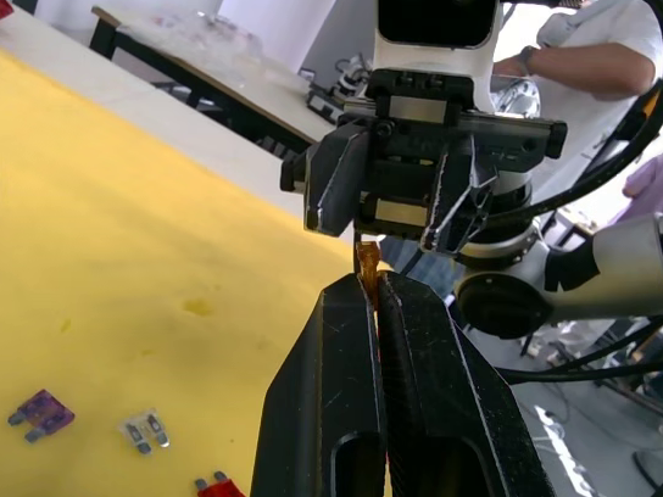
Comparing the purple fuse at (40, 413) and the small orange fuse at (366, 266), the smaller distance from the camera belongs to the small orange fuse.
From the lens, point (55, 204) is about 31.7 centimeters away.
Looking at point (455, 392) and point (0, 191), the camera sits closer to point (455, 392).
From where the picture was taken, point (213, 284) is about 33.2 centimeters away.
